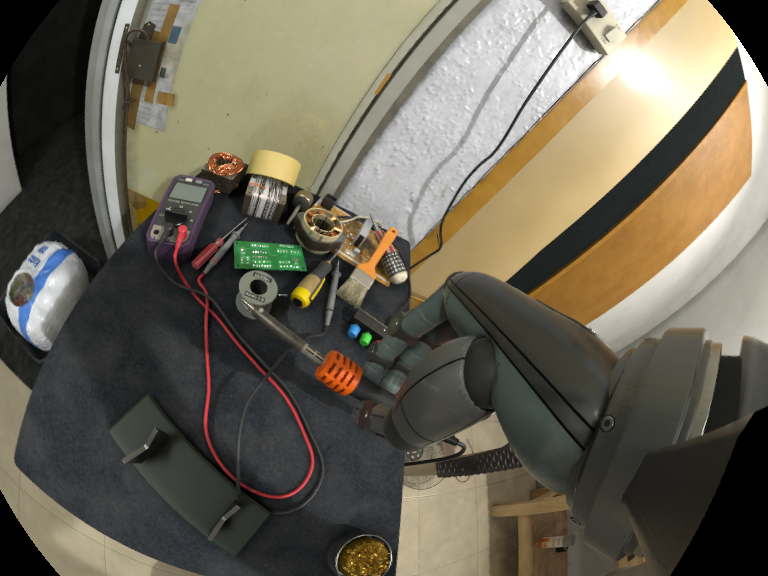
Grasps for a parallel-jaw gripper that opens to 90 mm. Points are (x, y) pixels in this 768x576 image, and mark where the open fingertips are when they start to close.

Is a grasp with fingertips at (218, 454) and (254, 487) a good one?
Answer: Yes

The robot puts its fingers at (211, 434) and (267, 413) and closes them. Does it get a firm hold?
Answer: Yes

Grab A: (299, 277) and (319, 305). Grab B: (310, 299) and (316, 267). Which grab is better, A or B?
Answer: A

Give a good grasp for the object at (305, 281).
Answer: [[297, 275], [325, 296]]

